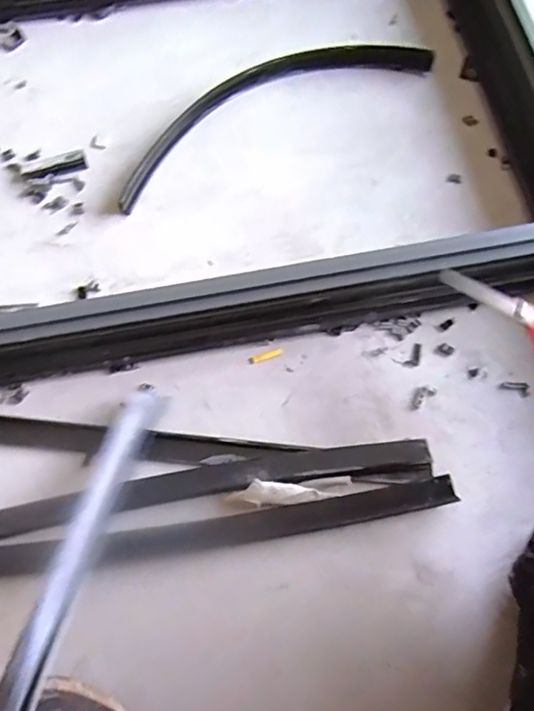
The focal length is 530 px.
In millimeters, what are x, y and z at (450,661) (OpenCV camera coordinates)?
(184, 306, 529)

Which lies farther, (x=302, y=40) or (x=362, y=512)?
(x=302, y=40)

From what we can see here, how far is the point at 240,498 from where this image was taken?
557 millimetres

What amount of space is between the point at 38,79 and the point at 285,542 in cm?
73.5

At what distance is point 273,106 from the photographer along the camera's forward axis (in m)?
0.77

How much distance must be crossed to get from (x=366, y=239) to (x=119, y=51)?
1.562 ft

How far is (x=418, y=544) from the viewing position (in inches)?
22.20

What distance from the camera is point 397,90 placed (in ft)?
2.50

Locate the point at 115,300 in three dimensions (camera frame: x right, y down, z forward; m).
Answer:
(-0.171, -0.062, 0.598)

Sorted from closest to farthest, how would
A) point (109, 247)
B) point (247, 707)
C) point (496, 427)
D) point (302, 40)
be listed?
1. point (247, 707)
2. point (496, 427)
3. point (109, 247)
4. point (302, 40)

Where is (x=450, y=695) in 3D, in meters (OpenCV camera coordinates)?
(0.180, 0.335, 0.521)

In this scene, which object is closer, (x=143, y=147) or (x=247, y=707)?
(x=247, y=707)

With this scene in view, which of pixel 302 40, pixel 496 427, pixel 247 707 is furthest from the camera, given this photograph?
pixel 302 40

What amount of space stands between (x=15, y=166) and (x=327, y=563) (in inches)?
25.57

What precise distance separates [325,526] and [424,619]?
134 millimetres

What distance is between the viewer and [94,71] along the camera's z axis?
2.555 ft

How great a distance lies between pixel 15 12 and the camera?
32.44 inches

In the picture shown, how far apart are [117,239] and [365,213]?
328mm

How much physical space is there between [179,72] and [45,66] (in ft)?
0.66

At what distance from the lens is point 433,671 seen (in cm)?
52.8

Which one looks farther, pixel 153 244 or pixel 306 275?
pixel 153 244

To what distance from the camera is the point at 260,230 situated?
0.68 meters

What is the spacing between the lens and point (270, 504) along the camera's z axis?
22.01 inches
